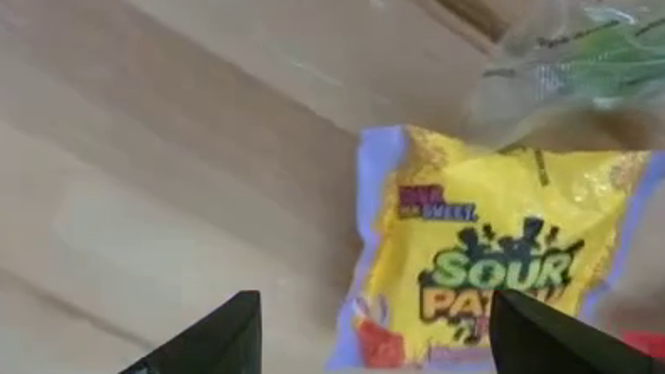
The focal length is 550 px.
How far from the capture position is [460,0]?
12.6 cm

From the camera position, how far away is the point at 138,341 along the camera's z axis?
0.17 metres

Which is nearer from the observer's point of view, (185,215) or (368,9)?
(368,9)

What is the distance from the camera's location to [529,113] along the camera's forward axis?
0.14 metres

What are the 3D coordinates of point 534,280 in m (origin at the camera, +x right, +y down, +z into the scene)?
(0.050, 0.023, 0.133)

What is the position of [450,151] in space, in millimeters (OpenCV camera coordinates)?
(27, -8, 124)

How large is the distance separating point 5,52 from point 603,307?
175mm

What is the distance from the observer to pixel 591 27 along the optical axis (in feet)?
0.41

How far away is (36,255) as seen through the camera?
0.16 meters

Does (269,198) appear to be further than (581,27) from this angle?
Yes

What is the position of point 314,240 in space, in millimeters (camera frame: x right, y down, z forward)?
(-5, 15, 155)

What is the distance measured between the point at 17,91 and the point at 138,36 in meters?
0.04

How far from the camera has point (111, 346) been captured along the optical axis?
177 mm

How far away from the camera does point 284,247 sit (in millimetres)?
157

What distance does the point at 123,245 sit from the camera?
16.0 cm

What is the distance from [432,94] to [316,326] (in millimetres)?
79

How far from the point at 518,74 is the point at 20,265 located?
0.496ft

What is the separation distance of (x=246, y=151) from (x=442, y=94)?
0.171 ft

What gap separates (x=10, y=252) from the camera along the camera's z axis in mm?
163
